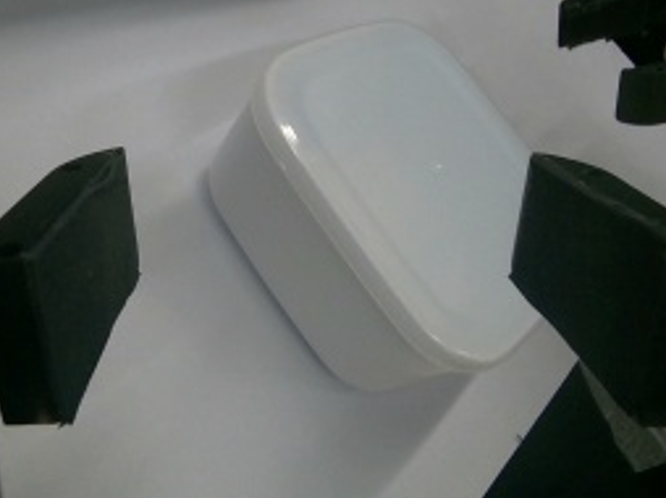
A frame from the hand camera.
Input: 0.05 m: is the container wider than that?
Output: yes
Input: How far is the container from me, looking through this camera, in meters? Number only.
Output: 0.184
